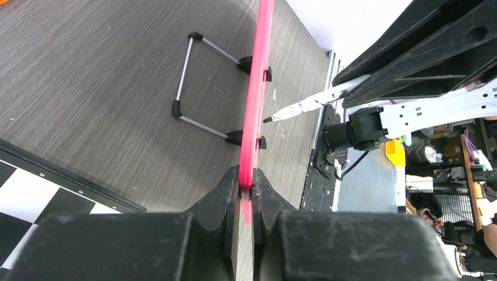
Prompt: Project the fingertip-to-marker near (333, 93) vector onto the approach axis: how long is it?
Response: ~5.9 centimeters.

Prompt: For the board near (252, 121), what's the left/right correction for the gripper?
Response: Right 0.5 centimeters.

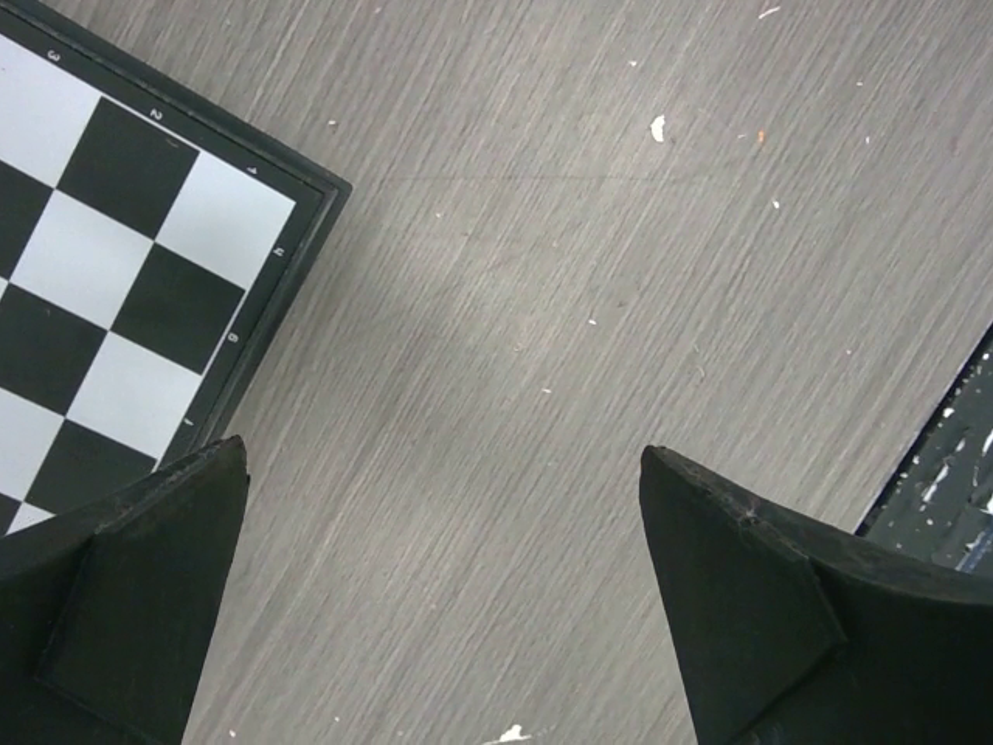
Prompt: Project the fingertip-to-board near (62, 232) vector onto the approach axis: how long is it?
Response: ~10.2 centimeters.

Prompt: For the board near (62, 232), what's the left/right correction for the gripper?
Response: Left 13.1 centimeters.

